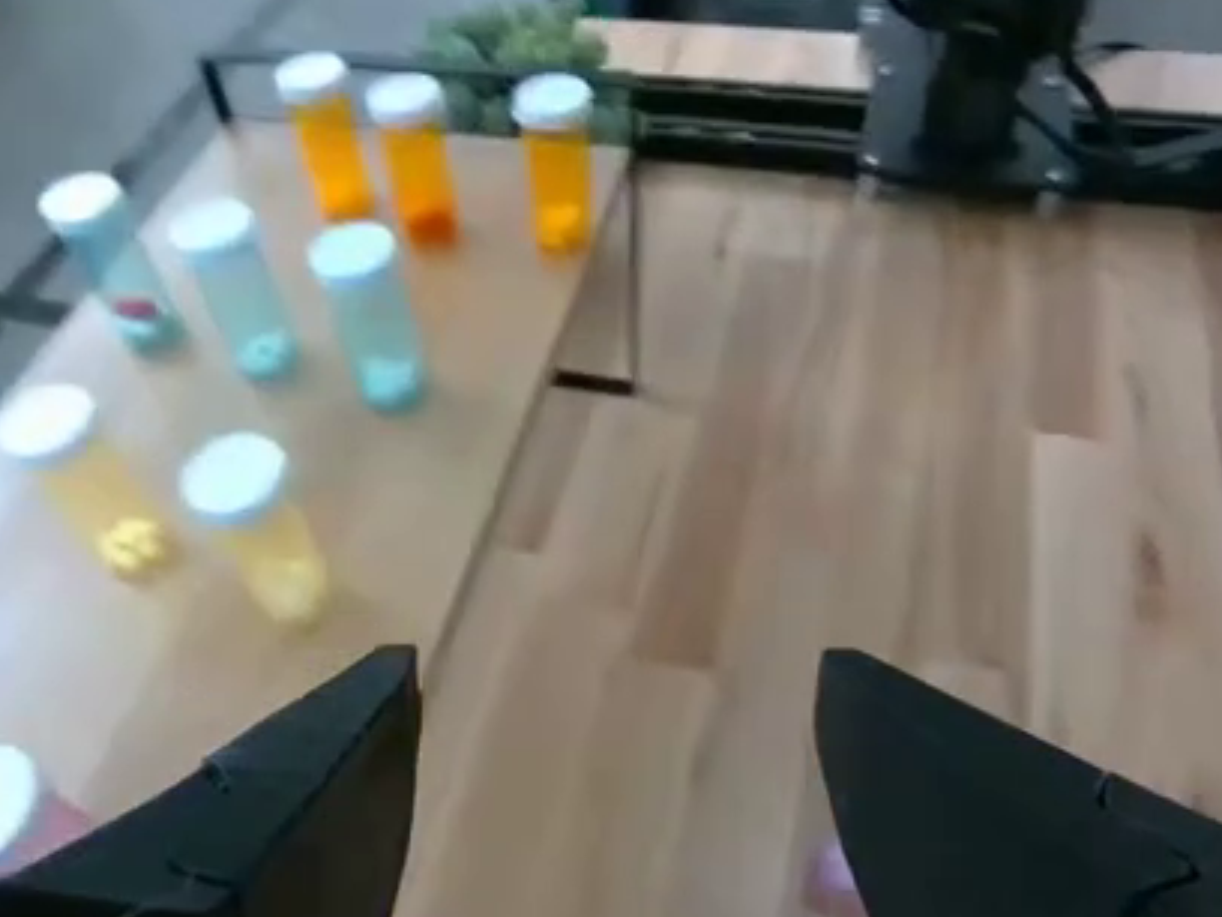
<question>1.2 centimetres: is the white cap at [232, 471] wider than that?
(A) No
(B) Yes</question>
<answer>(B)</answer>
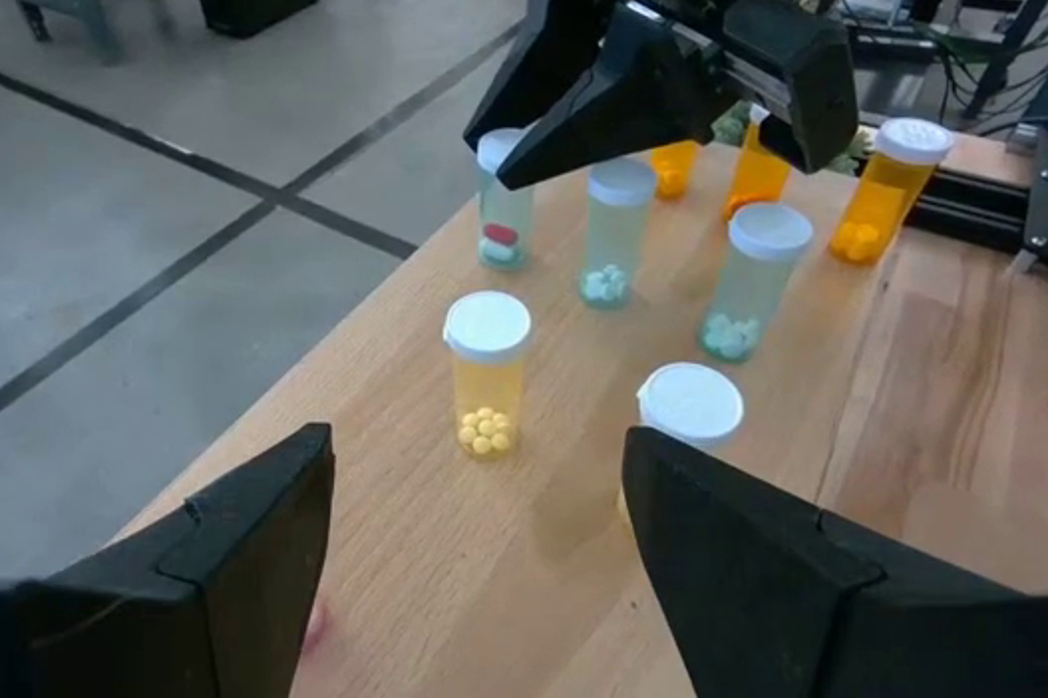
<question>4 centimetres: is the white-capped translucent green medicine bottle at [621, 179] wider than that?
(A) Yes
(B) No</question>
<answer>(B)</answer>
